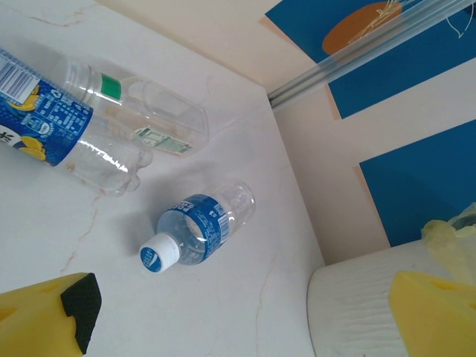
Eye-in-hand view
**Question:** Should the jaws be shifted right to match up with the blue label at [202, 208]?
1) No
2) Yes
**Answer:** 1

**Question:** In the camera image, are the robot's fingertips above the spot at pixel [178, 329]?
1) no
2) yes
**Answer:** 2

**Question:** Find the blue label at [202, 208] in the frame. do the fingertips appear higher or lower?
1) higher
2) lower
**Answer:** 2

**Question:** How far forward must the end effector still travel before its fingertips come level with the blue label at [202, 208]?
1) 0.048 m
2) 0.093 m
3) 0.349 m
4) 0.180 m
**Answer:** 4

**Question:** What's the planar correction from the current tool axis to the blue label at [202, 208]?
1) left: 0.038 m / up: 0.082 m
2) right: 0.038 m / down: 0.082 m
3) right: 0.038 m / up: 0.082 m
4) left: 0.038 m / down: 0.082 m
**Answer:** 4

